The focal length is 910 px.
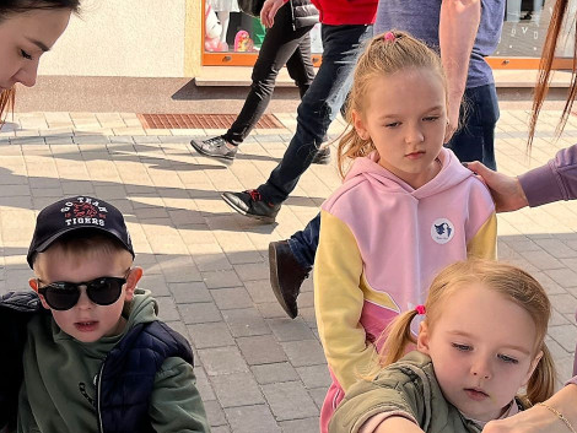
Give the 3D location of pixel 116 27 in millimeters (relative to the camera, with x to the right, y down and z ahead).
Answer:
(-1254, -1380, 6768)

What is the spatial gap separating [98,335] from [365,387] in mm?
662

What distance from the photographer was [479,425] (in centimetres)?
163

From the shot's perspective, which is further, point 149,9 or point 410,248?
point 149,9

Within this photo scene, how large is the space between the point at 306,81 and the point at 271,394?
2.95 metres

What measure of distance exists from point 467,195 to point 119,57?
16.3 feet

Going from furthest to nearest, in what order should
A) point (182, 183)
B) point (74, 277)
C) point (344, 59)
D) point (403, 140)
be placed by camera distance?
1. point (182, 183)
2. point (344, 59)
3. point (403, 140)
4. point (74, 277)

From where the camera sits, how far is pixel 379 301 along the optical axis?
7.54ft

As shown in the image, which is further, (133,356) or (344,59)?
(344,59)

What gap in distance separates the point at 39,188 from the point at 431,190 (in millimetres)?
3722

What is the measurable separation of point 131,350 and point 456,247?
86 centimetres

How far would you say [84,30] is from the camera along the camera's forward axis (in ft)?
22.1

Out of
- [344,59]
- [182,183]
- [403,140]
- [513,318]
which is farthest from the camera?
[182,183]

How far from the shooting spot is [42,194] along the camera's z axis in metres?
5.47

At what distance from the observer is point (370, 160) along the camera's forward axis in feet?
7.93

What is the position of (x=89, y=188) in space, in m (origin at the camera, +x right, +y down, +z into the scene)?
(-1.21, -0.17, 5.63)

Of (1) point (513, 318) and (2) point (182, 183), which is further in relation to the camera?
(2) point (182, 183)

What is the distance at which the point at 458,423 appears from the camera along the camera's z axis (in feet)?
5.28

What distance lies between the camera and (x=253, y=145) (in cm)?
668

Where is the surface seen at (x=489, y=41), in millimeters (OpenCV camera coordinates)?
(846, -738, 3798)

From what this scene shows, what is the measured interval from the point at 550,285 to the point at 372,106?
2.90 metres

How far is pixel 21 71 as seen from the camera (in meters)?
1.69

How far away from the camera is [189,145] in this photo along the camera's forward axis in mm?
6557
